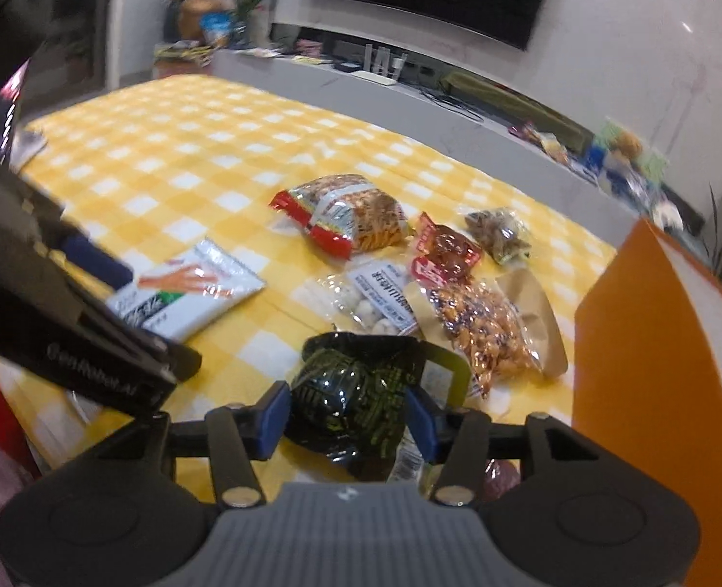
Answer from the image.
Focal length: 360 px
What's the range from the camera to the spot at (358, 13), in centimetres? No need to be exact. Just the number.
146

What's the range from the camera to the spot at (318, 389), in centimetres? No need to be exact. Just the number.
16

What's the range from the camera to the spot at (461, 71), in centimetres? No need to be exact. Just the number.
146

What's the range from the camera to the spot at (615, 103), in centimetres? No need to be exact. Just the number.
116

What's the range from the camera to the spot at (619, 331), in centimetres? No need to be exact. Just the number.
21

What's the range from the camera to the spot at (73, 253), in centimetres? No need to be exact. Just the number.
15

